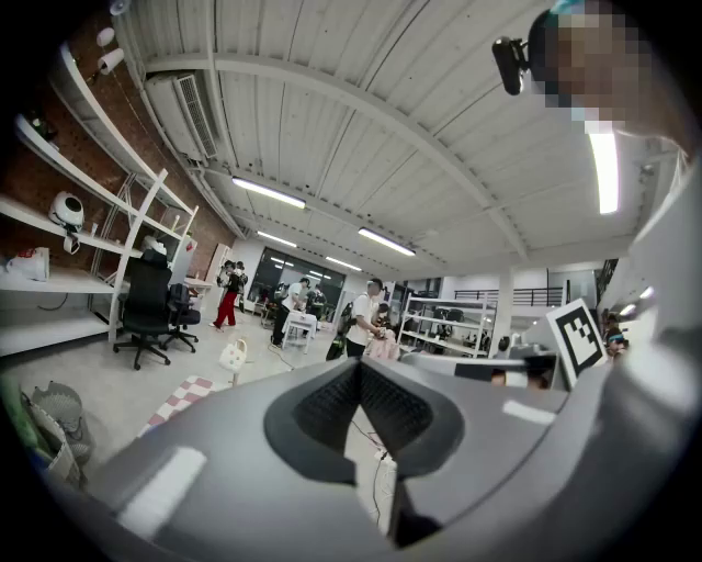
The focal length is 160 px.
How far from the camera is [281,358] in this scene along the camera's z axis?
2.63 metres

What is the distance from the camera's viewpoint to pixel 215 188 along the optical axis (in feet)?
9.35

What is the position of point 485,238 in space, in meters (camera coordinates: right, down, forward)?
(2.261, -0.681, 2.371)

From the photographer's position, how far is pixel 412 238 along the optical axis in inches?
123.64

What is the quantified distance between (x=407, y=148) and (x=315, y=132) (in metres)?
1.01

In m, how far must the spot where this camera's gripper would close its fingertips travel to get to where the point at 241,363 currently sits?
0.65

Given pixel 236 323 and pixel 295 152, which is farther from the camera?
pixel 236 323

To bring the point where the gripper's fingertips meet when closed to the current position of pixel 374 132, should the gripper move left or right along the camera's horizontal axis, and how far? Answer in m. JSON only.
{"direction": "right", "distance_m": 0.191}

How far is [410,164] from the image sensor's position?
158.7cm

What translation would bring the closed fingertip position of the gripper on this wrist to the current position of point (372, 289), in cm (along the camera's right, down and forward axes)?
(22.2, 9.2, 200.7)

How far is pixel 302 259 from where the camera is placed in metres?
5.04

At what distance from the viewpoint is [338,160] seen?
70.93 inches

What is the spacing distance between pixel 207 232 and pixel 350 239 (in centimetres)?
373.8

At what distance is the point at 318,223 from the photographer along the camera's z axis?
146.77 inches

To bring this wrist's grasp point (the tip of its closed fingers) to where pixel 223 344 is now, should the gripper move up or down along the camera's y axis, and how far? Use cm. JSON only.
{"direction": "down", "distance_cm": 105.4}

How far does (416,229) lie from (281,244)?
3.98m

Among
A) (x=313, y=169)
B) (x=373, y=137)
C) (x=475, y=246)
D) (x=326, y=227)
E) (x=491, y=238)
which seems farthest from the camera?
(x=326, y=227)

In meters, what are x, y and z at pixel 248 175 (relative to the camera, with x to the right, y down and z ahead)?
(-1.785, -1.734, 2.217)

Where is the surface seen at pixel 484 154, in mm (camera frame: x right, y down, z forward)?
(1224, -1172, 1086)

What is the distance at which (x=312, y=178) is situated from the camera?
2.22 m

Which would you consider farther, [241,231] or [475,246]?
[241,231]

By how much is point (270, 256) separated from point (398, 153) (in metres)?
4.72

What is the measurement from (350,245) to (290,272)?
6.751ft

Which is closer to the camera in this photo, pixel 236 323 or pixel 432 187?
pixel 432 187

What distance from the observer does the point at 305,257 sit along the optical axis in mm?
5054

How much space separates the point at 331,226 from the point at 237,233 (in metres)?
3.31

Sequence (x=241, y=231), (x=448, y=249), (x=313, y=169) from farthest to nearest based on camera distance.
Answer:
(x=241, y=231), (x=448, y=249), (x=313, y=169)
